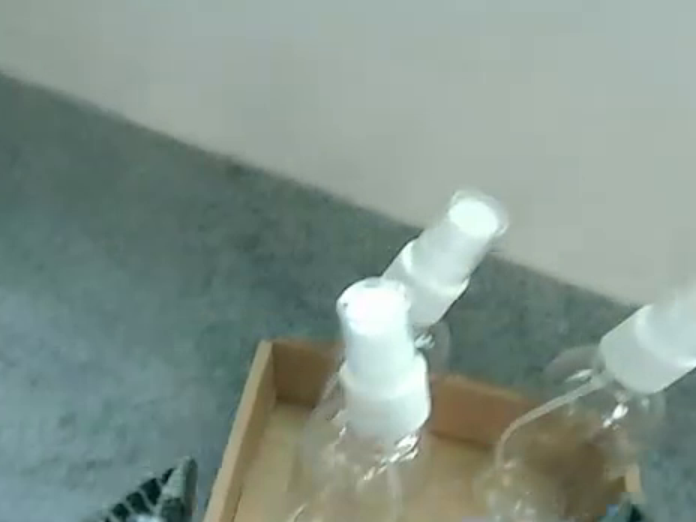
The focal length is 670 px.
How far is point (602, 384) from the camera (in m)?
0.21
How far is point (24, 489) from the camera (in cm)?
28.1
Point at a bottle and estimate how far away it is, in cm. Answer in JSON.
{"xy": [437, 261], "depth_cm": 19.2}
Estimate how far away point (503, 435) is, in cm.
27.1
